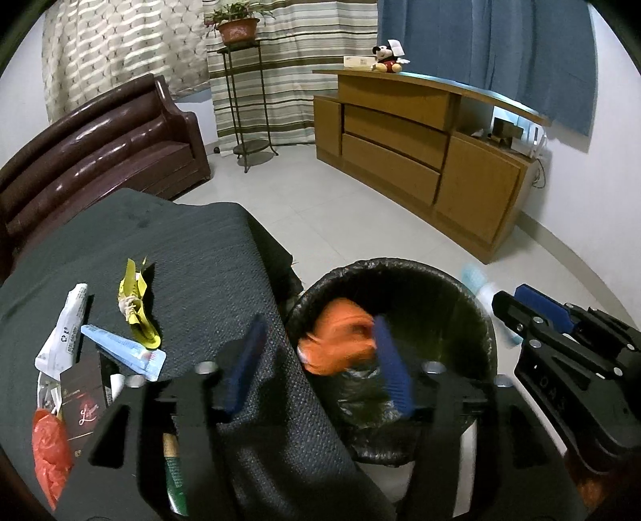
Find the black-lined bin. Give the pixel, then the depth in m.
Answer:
(400, 273), 0.306 m

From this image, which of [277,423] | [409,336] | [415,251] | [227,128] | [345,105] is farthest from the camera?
[227,128]

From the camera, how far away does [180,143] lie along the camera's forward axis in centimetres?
136.2

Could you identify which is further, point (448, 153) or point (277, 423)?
point (448, 153)

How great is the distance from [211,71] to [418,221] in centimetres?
194.1

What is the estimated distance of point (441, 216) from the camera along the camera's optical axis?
102.3cm

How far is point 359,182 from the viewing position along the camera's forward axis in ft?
4.654

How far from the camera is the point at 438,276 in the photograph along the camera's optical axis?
0.282 meters

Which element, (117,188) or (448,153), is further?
(117,188)

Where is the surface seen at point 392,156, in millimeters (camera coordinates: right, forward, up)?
(341, 1091, 497)

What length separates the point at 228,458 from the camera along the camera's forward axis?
0.283 feet

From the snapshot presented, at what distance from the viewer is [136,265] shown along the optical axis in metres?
0.185

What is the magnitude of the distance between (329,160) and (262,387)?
163.1 centimetres

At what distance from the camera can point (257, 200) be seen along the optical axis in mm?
1343

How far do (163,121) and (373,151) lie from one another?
158.1 cm

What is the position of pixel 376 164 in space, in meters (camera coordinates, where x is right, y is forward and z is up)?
(0.289, 1.216, 0.504)

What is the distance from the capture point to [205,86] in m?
1.524
